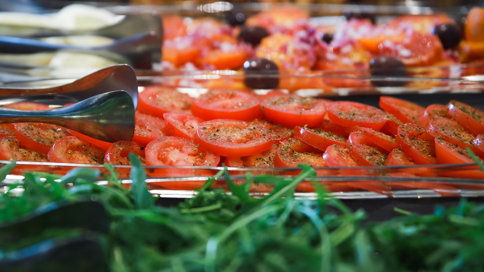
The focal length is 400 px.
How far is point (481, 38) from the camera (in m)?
0.486
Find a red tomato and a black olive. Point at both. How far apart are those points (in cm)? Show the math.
Red tomato: pixel (233, 137), depth ≈ 27.8 cm
Black olive: pixel (387, 70), depth ≈ 39.3 cm
Gap across the image ≈ 16.4 cm
Depth gap = 39.3 - 27.8 = 11.5 cm
Total distance = sqrt(gap across the image^2 + depth gap^2) = sqrt(16.4^2 + 11.5^2) = 20.0 cm
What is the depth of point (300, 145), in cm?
28.8
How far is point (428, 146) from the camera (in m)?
0.286
